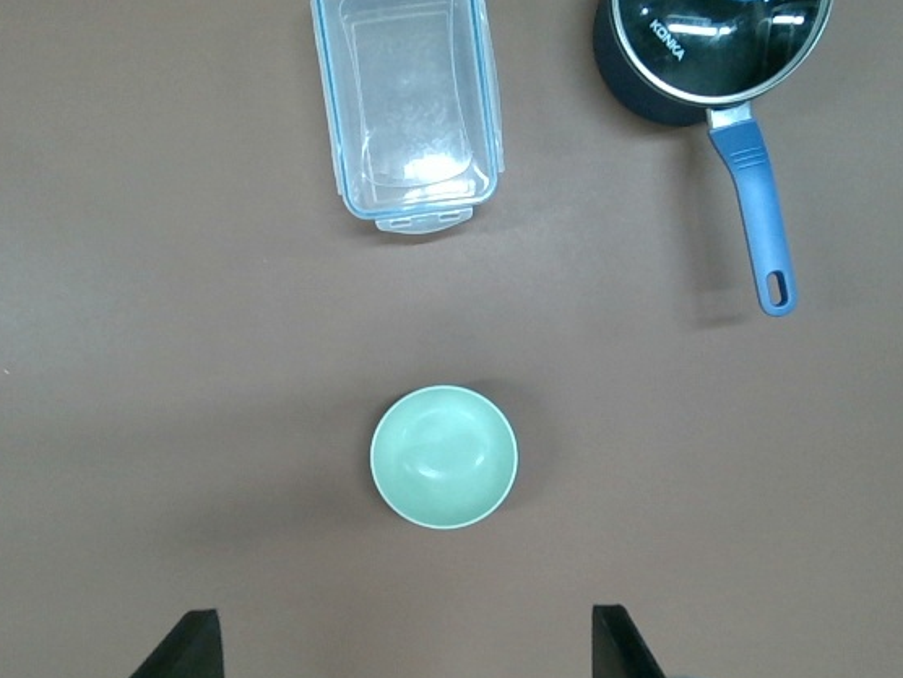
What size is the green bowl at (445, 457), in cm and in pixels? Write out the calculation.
True span ~ 13.7 cm
Edge pixels: (371, 457), (517, 457)
Span in the image = 517 - 371 = 146 px
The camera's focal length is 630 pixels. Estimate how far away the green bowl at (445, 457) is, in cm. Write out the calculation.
Distance from the camera = focal length * true span / span in the image = 630 * 13.7 / 146 = 59.1 cm
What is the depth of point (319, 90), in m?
0.57
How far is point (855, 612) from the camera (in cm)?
64.2
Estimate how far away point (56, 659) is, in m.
0.66
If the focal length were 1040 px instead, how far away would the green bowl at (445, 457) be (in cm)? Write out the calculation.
Distance from the camera = focal length * true span / span in the image = 1040 * 13.7 / 146 = 97.6 cm
